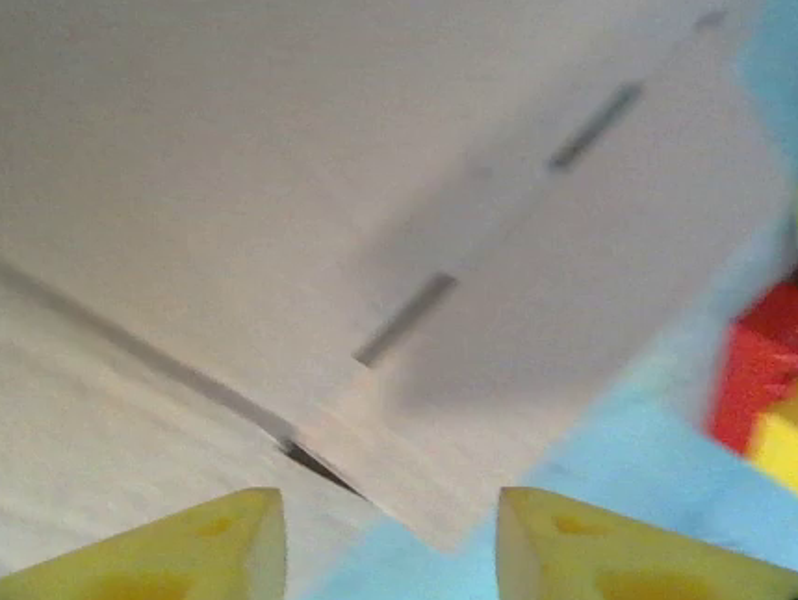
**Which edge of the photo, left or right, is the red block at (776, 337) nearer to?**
right

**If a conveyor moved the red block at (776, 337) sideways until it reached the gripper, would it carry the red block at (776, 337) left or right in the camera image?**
left

